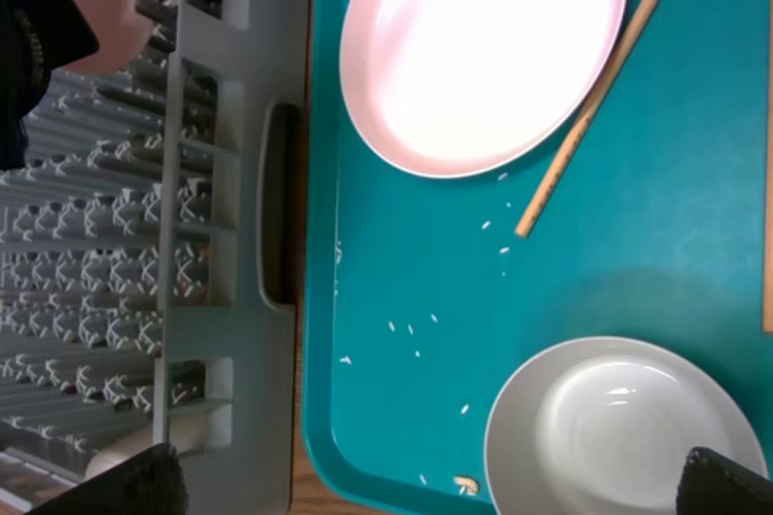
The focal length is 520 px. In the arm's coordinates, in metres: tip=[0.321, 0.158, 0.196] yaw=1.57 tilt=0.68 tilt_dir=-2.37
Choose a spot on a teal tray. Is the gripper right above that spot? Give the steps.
Teal tray: pixel (636, 262)
Spot straight below the gripper: (619, 368)
Offset right in the picture: about 0.008 m
Offset up in the picture: about 0.055 m
Picture right, in the arm's axes = (cos(yaw), sin(yaw)) = (cos(1.57), sin(1.57)) = (0.001, 1.000)
Picture up, in the arm's axes = (-sin(yaw), cos(yaw)) = (-1.000, 0.001)
Move = offset right * picture right + offset up * picture up = 0.008 * (0.001, 1.000) + 0.055 * (-1.000, 0.001) = (-0.055, 0.008) m
New position = tip + move = (0.321, 0.158) + (-0.055, 0.008) = (0.266, 0.166) m
Distance to move = sqrt((-0.055)^2 + 0.008^2) = 0.056 m
Lined up (within 0.02 m)? 0.056 >= 0.02, so no
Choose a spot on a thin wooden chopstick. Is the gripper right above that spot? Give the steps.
Thin wooden chopstick: pixel (587, 112)
Spot straight below the gripper: (619, 368)
Offset right in the picture: about -0.016 m
Offset up in the picture: about 0.136 m
Picture right, in the arm's axes = (cos(yaw), sin(yaw)) = (cos(1.57), sin(1.57)) = (0.001, 1.000)
Picture up, in the arm's axes = (-sin(yaw), cos(yaw)) = (-1.000, 0.001)
Move = offset right * picture right + offset up * picture up = -0.016 * (0.001, 1.000) + 0.136 * (-1.000, 0.001) = (-0.136, -0.016) m
New position = tip + move = (0.321, 0.158) + (-0.136, -0.016) = (0.185, 0.142) m
Distance to move = sqrt((-0.136)^2 + (-0.016)^2) = 0.137 m
Lined up (within 0.02 m)? 0.137 >= 0.02, so no
